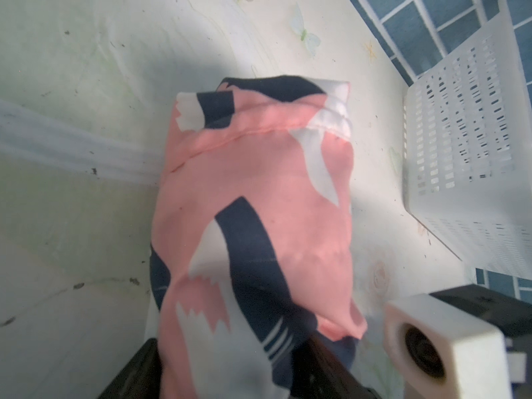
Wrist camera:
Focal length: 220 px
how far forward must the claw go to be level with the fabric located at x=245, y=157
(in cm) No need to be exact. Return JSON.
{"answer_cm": 1}
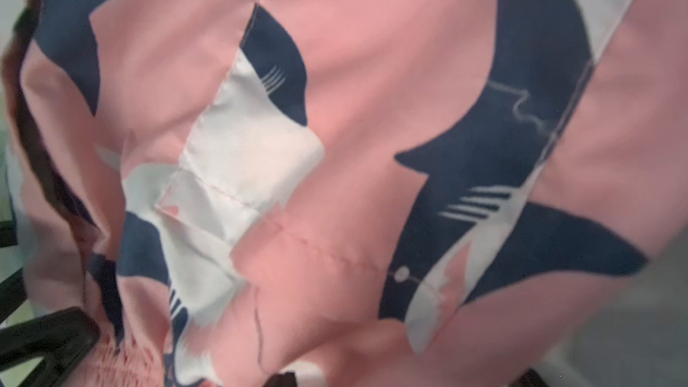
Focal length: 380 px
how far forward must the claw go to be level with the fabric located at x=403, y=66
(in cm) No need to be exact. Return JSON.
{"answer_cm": 4}
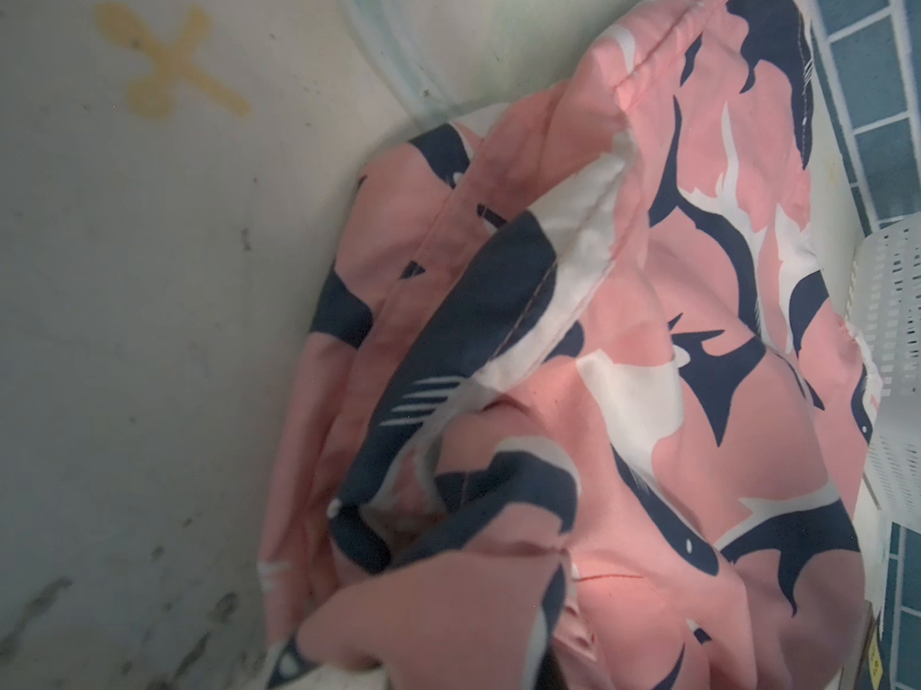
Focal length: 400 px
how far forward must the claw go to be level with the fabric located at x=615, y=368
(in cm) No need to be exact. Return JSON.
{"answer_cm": 4}
